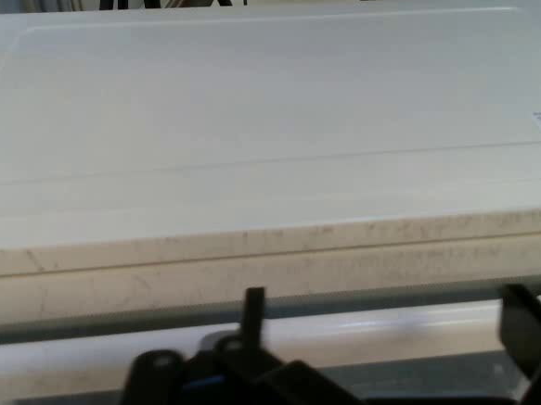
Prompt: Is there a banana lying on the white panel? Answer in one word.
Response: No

Prompt: Estimate, in the real 3D scene, the distance from the spot at pixel <194, 128> to the spot at <372, 322>. Tell me briefly.
Response: Around 16.1 cm.

Prompt: how far apart the spot at pixel <107, 43> and the spot at pixel <119, 73>
Tell me briefly.
Response: Looks like 5.9 cm.

Prompt: Which one is deeper in the image, the spot at <372, 322> or the spot at pixel <205, 40>? Answer in a sentence.
Response: The spot at pixel <205, 40> lies farther out.

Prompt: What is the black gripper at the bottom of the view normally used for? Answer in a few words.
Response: Grasping and holding objects

Prompt: Guess how far the spot at pixel <239, 112> is from the lens. Tell me briefly.
Response: Depth: 35.2 cm.

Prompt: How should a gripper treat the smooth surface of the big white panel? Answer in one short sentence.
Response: Touch it gently so the hard fingers don't scratch it.

